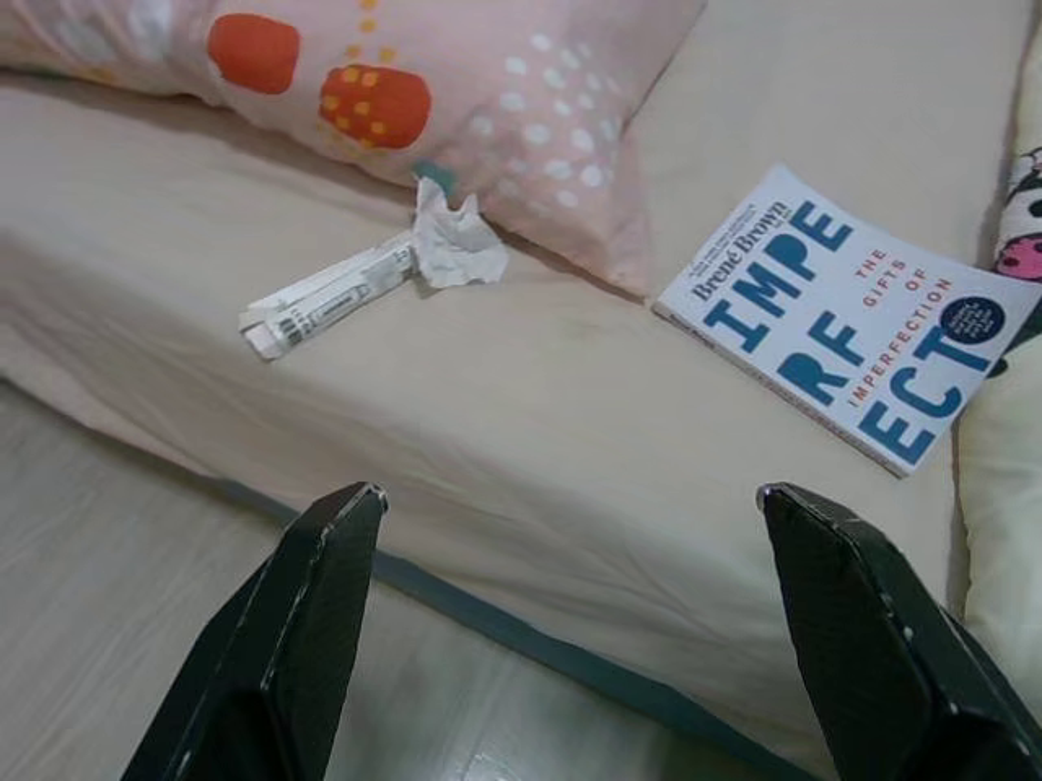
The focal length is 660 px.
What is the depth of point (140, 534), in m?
0.79
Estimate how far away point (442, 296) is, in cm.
46.1
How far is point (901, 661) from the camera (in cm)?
7.2
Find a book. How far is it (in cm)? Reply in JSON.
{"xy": [850, 314], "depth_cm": 46.4}
